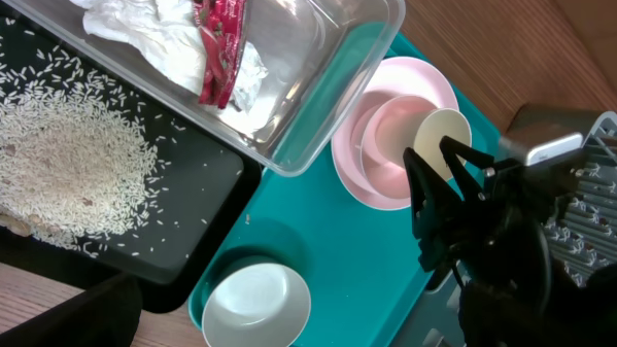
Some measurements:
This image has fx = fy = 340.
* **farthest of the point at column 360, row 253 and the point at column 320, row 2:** the point at column 360, row 253
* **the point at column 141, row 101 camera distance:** 12.6 in
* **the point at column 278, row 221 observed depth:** 15.7 in
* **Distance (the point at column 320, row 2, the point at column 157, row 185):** 10.2 in
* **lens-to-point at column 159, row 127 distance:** 13.0 in
